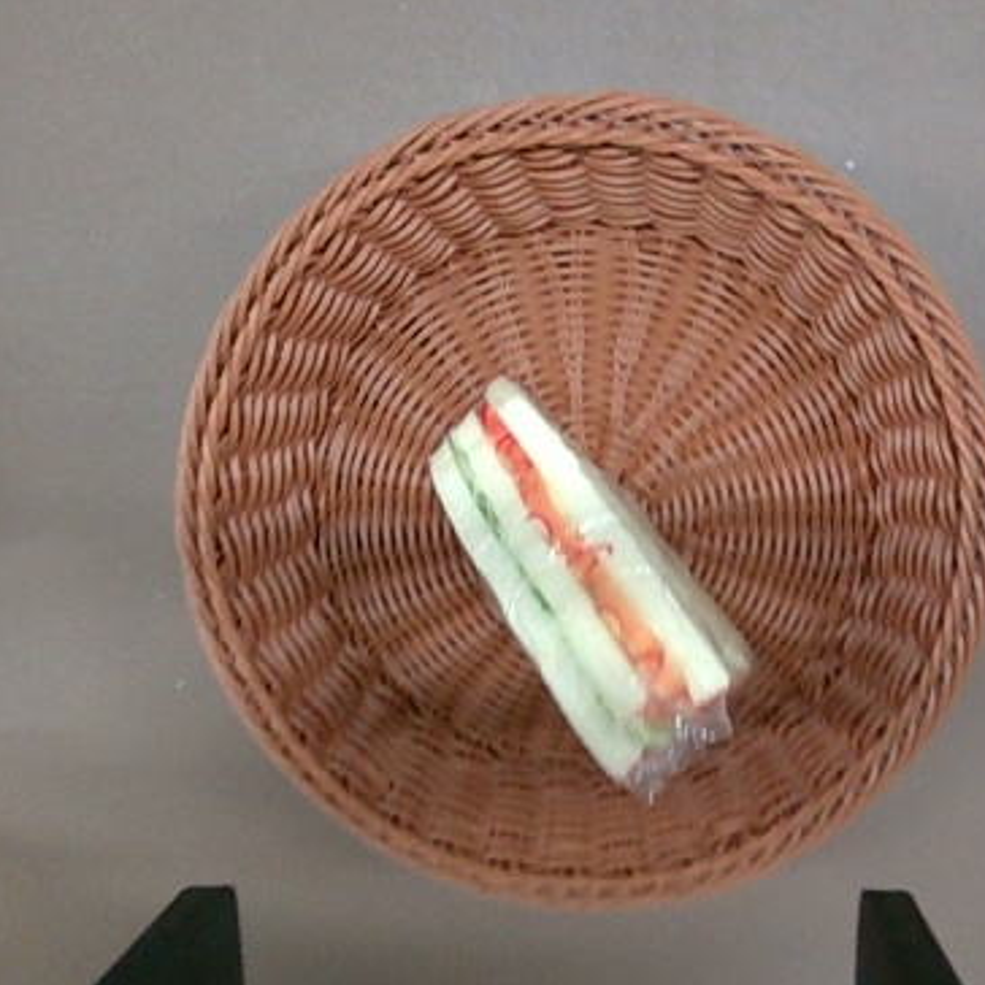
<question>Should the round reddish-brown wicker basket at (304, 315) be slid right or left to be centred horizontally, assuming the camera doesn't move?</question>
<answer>right</answer>
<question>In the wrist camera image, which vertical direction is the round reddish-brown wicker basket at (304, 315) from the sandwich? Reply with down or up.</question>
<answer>up</answer>
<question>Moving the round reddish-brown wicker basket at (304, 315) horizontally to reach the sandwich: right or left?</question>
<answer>right</answer>
